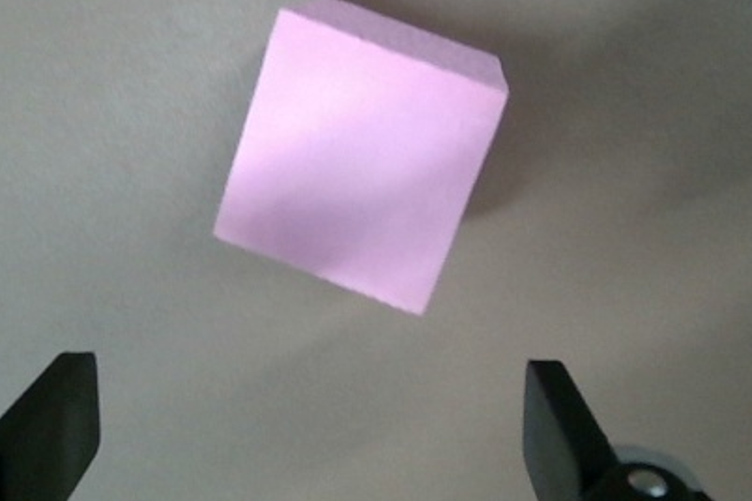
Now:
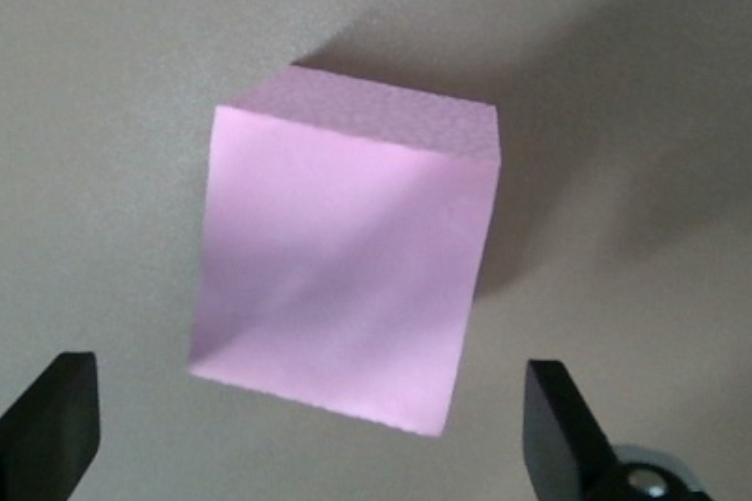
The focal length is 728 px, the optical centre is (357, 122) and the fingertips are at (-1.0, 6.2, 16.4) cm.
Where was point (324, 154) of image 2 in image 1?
[365, 62]
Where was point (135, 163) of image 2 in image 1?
[169, 63]
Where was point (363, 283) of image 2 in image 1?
[378, 175]
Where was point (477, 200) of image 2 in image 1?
[485, 121]
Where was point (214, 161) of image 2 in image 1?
[269, 53]
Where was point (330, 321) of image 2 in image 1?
[343, 205]
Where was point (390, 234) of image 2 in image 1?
[407, 137]
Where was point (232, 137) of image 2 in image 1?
[288, 35]
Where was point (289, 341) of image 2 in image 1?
[303, 217]
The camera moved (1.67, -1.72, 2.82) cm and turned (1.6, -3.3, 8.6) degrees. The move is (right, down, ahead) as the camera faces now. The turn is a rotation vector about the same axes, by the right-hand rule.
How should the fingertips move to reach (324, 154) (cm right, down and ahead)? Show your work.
Match in image 1: (365, 62)
Lens distortion: small
Corrected for the turn = (365, 62) rotated by (-1.6, 3.3, -8.6) degrees = (399, 79)
Disparity in x = 399 − 324 = 75 px
Pixels from centre = 399 − 357 = 42 px
Depth = (focal length × move right − pixels from centre × move ahead) ÷ disparity = (728 × 1.67 − 42 × 2.82) ÷ 75 = (1215.76 − 118.44) ÷ 75 = 1097.32 ÷ 75 = 14.6 cm
Right of the camera = (x − centre x) × depth ÷ focal length = (324 − 357) × 14.6 ÷ 728 = -0.7 cm
Down from the camera = (y − centre y) × depth ÷ focal length = (154 − 122) × 14.6 ÷ 728 = 0.6 cm
Offset = (right, down, depth) − fingertips = (-0.7, 0.6, 14.6) − (-1.0, 6.2, 16.4) = (0.3, -5.6, -1.8) cm
Between the fingers? no
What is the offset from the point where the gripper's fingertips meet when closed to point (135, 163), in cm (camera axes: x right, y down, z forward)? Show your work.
Match in image 1: (169, 63)
Lens distortion: small
Corrected for the turn = (169, 63) rotated by (-1.6, 3.3, -8.6) degrees = (208, 109)
Disparity in x = 208 − 135 = 73 px
Pixels from centre = 208 − 357 = -149 px
Depth = (focal length × move right − pixels from centre × move ahead) ÷ disparity = (728 × 1.67 − (-149) × 2.82) ÷ 73 = (1215.76 − (-420.18)) ÷ 73 = 1635.94 ÷ 73 = 22.4 cm
Right of the camera = (x − centre x) × depth ÷ focal length = (135 − 357) × 22.4 ÷ 728 = -6.8 cm
Down from the camera = (y − centre y) × depth ÷ focal length = (163 − 122) × 22.4 ÷ 728 = 1.3 cm
Offset = (right, down, depth) − fingertips = (-6.8, 1.3, 22.4) − (-1.0, 6.2, 16.4) = (-5.8, -4.9, 6.0) cm
Between the fingers? no
